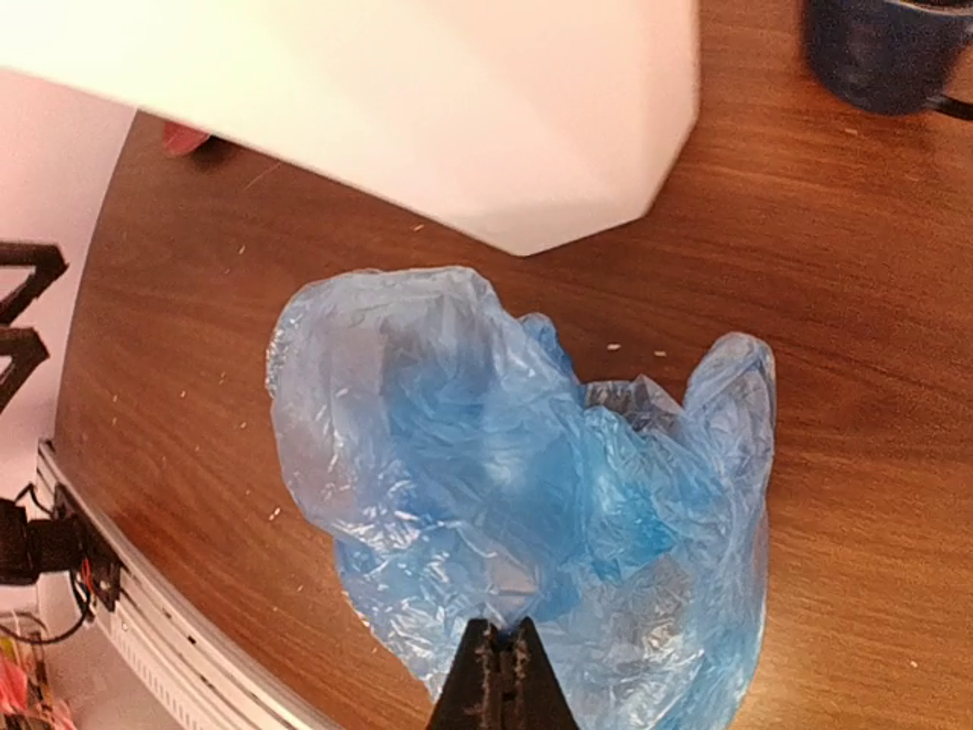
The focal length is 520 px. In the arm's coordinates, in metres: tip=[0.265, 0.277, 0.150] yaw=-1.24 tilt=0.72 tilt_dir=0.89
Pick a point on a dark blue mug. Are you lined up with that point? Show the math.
Dark blue mug: at (884, 53)
Going straight down, the gripper lands at: (633, 532)
Offset right in the image ≈ 0.138 m
Offset up in the image ≈ 0.183 m
Image right, in the arm's axes = (cos(yaw), sin(yaw)) = (cos(-1.24), sin(-1.24)) = (0.325, -0.946)
Image up, in the arm's axes = (-sin(yaw), cos(yaw)) = (0.946, 0.325)
Move = offset right × image right + offset up × image up = 0.138 × (0.325, -0.946) + 0.183 × (0.946, 0.325) = (0.218, -0.071) m
Goal = tip + move = (0.265, 0.277) + (0.218, -0.071) = (0.483, 0.206) m
Distance to move = √(0.218² + (-0.071)²) = 0.229 m
Lined up (within 0.02 m)? 0.229 ≥ 0.02, so no
